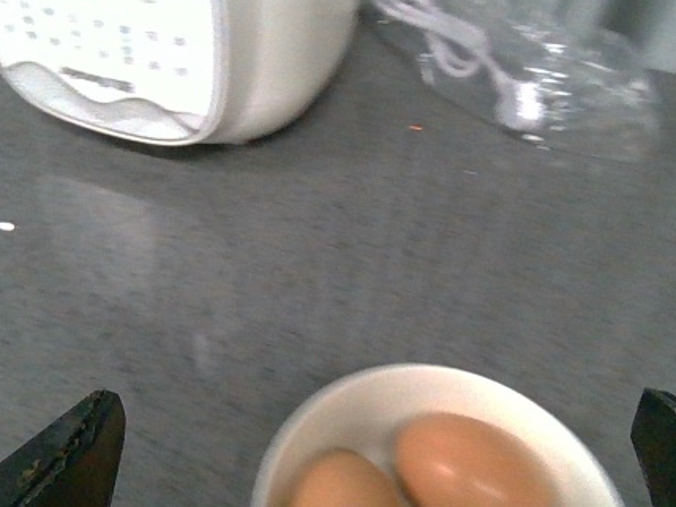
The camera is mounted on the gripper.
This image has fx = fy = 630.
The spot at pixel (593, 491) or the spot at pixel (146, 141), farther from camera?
The spot at pixel (146, 141) is the farther one.

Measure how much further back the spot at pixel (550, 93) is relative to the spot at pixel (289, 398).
That's about 15.4 centimeters.

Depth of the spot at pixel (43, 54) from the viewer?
That's 34.3 centimeters.

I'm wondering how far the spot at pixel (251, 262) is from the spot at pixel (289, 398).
Around 8.6 centimeters, point to point.

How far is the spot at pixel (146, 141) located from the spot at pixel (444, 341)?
My estimate is 20.3 centimeters.

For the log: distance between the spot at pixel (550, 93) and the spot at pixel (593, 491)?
I'd say 29.3 centimeters.

